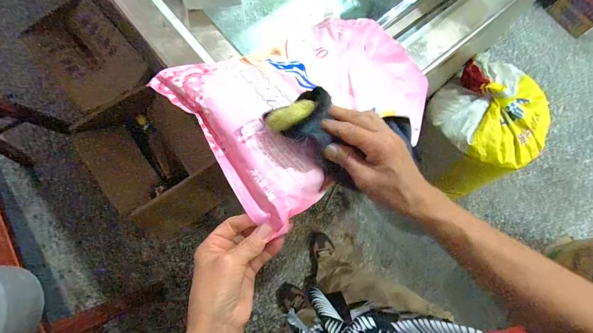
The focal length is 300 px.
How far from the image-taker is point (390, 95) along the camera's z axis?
415 mm

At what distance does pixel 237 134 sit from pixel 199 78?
8.8cm

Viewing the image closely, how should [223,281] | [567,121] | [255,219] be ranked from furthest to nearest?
[567,121], [255,219], [223,281]

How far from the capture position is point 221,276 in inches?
10.47

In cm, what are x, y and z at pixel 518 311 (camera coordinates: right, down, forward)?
(20.1, 13.2, 26.8)

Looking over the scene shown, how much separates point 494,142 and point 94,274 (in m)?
1.495

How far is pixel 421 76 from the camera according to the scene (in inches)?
16.92

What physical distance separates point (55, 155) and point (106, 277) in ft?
1.779

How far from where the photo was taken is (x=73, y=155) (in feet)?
3.923

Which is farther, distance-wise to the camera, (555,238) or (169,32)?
(555,238)

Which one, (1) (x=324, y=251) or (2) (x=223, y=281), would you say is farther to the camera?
(1) (x=324, y=251)

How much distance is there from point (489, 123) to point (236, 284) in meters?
0.849

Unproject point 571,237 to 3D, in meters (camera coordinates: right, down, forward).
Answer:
(1.091, 0.283, 1.174)

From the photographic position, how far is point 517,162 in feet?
2.786

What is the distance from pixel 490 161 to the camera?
84.0 centimetres

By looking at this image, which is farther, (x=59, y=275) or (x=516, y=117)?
(x=59, y=275)

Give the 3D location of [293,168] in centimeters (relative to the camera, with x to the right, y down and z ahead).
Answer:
(-0.3, 0.2, 31.4)

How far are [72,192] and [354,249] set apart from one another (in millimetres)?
1178

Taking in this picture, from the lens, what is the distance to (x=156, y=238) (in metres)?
1.230

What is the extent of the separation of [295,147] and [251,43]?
0.238m

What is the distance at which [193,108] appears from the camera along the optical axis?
1.095 feet

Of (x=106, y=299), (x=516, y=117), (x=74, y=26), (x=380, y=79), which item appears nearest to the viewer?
(x=380, y=79)

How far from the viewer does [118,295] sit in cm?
116.9
